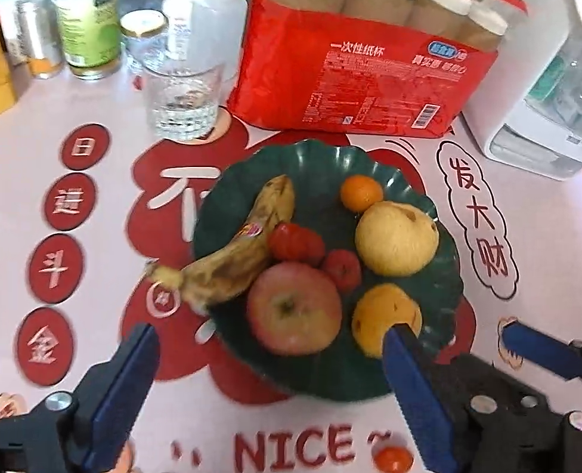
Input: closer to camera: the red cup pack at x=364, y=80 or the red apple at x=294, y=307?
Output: The red apple, I think.
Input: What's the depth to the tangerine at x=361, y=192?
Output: About 32.0 cm.
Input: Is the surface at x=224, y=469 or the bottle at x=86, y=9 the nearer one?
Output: The nearer one is the surface at x=224, y=469.
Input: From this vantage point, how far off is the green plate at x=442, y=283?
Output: 31.5 cm or so.
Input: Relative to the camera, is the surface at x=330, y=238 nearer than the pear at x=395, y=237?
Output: no
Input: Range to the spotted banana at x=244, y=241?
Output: Approximately 26.3 cm.
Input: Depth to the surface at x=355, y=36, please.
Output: The surface at x=355, y=36 sits about 28.0 cm away.
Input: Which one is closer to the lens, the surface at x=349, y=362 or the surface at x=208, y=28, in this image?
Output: That would be the surface at x=349, y=362.
